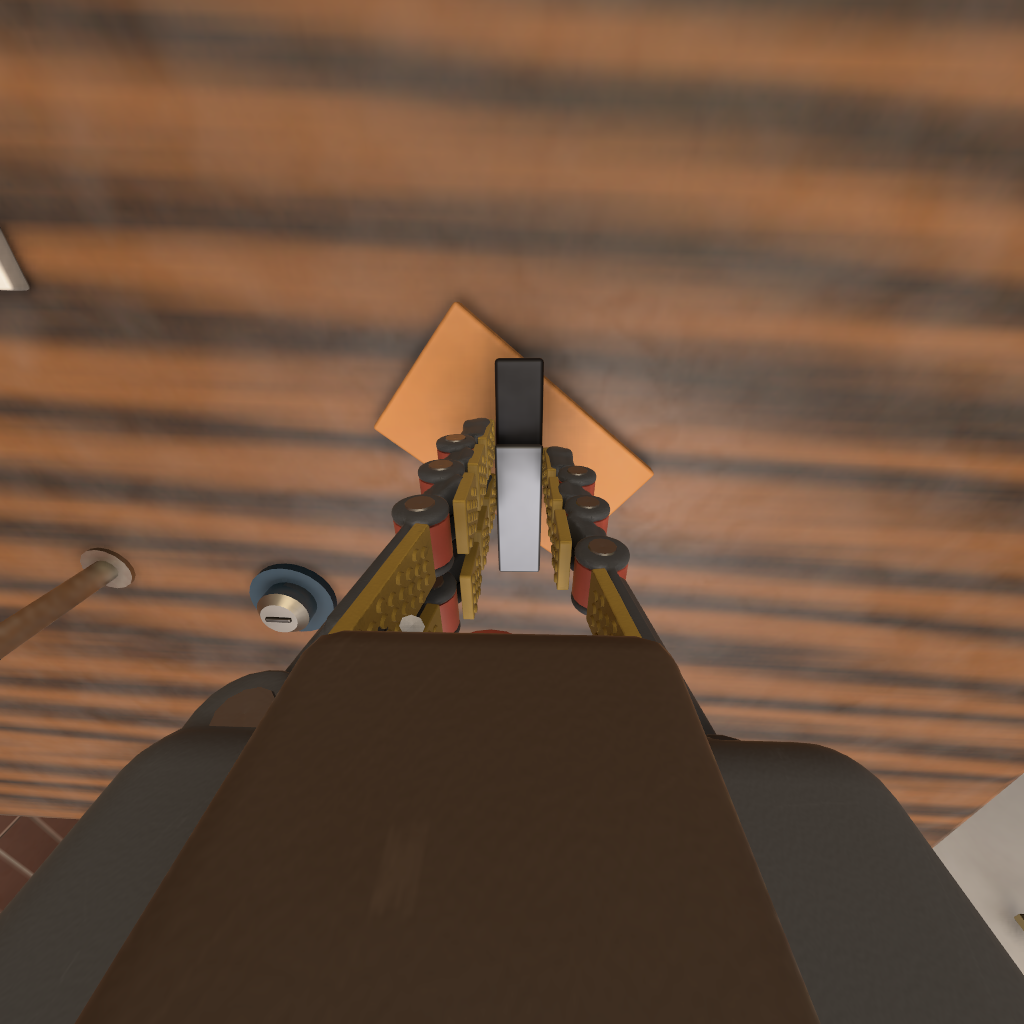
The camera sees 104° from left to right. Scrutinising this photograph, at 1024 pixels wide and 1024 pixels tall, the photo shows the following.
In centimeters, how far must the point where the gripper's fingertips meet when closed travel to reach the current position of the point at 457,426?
6.7

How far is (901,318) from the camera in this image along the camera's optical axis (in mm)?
193

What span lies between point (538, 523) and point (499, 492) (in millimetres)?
26

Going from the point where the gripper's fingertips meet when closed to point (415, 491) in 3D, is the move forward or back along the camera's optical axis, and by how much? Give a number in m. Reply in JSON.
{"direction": "forward", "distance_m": 0.079}

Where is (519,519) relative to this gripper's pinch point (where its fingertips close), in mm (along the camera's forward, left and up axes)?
(28, -1, -16)

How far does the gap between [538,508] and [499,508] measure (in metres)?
0.019

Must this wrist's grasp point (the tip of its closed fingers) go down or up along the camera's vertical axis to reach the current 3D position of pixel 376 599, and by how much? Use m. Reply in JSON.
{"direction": "down", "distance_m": 0.029}

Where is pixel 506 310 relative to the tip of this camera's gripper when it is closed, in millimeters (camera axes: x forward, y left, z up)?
(28, 5, 87)

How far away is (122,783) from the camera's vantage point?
0.142 ft

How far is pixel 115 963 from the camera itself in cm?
1.8

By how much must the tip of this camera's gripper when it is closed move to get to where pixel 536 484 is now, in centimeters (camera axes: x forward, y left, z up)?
(1.8, -0.9, 0.1)

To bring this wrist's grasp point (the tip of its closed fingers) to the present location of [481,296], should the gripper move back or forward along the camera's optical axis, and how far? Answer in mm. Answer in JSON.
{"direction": "forward", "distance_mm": 25}

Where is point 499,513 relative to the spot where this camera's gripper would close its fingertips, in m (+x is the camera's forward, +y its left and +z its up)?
(0.026, 0.009, -0.013)

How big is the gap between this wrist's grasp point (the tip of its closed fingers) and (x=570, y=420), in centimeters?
6.4

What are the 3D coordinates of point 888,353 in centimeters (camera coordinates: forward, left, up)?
(20.1, -19.0, 8.0)

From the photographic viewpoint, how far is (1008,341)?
7.72 inches

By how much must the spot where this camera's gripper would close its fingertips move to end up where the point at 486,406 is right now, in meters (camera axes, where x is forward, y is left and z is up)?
(0.042, 0.016, 0.044)

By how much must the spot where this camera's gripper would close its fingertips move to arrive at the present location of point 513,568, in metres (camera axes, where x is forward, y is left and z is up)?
(0.043, 0.002, -0.042)

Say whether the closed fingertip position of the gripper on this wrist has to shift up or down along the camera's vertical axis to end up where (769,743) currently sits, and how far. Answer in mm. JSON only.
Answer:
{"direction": "down", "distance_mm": 40}

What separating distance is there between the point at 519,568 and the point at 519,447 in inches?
2.68
